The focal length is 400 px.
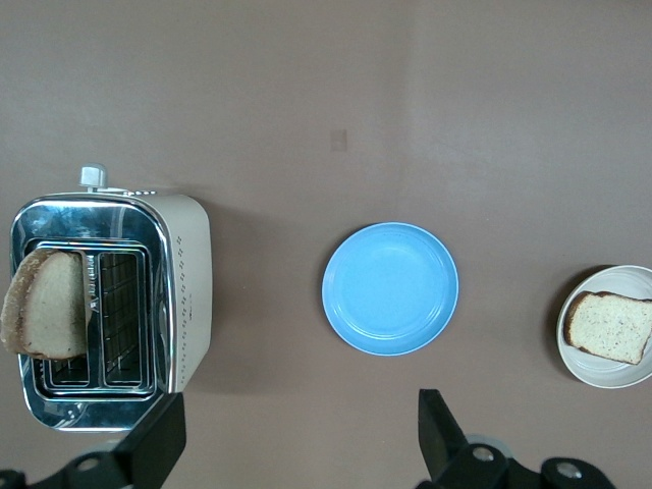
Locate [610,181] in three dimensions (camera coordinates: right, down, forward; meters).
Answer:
(0.421, -0.101, 0.586)

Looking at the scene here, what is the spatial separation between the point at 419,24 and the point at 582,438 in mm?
700

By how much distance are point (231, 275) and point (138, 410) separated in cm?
21.8

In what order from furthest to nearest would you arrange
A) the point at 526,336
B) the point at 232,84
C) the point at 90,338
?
the point at 526,336, the point at 232,84, the point at 90,338

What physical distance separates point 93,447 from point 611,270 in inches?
32.79

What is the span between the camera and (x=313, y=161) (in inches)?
21.90

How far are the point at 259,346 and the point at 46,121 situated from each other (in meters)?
0.43

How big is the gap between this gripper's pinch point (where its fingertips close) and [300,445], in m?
0.53

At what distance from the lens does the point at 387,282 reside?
0.58m

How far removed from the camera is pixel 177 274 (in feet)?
1.34

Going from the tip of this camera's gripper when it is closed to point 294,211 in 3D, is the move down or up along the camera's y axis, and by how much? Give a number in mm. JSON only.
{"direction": "up", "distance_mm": 116}

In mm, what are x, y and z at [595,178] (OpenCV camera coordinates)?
(397, -105, 584)

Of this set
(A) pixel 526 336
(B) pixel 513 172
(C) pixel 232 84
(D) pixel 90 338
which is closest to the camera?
(D) pixel 90 338

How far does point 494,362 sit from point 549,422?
0.15 m

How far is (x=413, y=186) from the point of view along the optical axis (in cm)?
57.0

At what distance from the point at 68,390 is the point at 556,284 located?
2.161 feet

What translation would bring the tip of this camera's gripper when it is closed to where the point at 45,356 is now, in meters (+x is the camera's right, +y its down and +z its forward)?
(-0.253, 0.037, 0.198)

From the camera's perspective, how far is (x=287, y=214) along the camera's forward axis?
1.857ft

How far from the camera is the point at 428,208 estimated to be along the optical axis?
57.6cm

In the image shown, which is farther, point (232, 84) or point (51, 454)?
point (51, 454)

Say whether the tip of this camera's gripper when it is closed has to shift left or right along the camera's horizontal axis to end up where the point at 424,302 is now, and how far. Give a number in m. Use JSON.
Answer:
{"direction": "right", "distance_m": 0.151}

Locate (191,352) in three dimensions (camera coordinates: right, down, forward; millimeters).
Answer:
(-164, 123, 466)

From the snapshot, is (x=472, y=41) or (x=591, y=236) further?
(x=591, y=236)

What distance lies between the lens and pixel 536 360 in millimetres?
624

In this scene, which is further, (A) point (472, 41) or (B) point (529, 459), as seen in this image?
(B) point (529, 459)

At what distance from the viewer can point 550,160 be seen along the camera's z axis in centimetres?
57.6

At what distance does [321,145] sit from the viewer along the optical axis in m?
0.55
